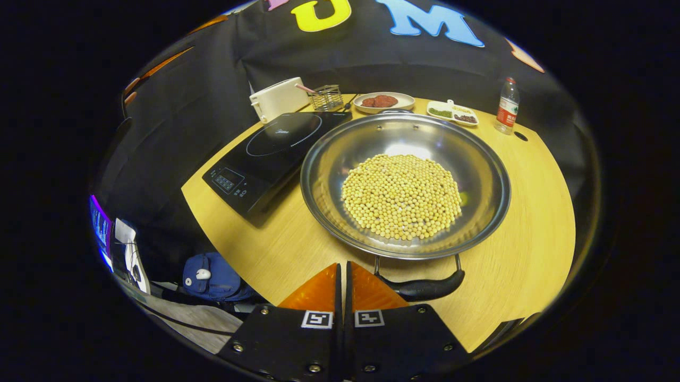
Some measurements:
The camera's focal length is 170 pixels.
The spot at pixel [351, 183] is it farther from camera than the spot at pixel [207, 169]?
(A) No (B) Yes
(A) No

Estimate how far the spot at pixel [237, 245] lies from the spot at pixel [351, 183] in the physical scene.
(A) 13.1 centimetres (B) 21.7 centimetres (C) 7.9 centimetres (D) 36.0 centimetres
(B) 21.7 centimetres

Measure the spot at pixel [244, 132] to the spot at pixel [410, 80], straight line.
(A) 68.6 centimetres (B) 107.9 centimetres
(A) 68.6 centimetres

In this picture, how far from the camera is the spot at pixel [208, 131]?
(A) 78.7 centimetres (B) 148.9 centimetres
(A) 78.7 centimetres

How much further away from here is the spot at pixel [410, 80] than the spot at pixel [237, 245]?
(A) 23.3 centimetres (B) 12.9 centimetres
(A) 23.3 centimetres

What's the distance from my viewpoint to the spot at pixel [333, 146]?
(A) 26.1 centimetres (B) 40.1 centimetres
(A) 26.1 centimetres

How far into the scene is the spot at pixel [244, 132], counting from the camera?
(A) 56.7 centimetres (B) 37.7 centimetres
(A) 56.7 centimetres

